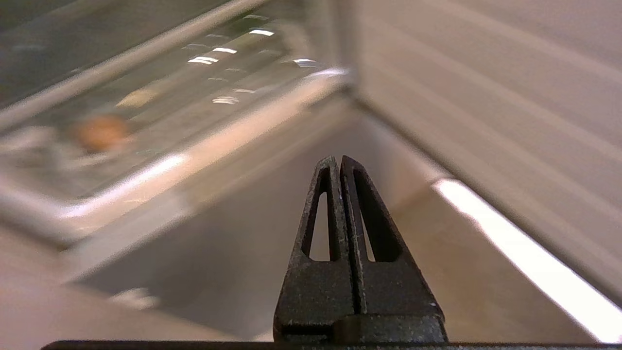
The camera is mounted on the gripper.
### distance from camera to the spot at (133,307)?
It's roughly 594 millimetres from the lens.

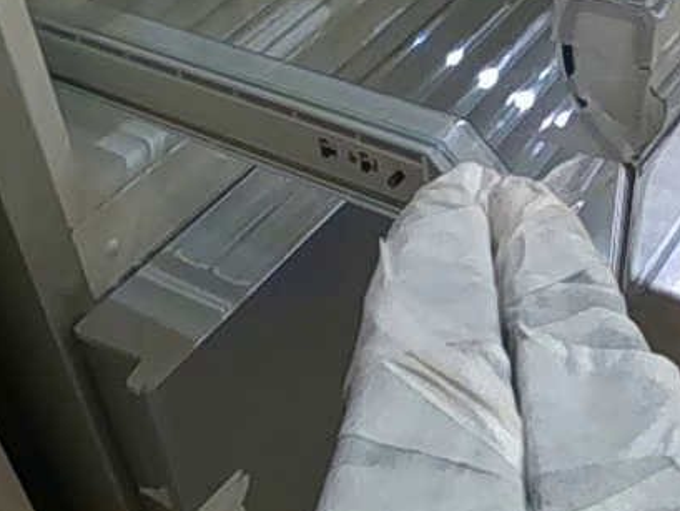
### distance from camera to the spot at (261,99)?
It's roughly 435 millimetres from the lens.

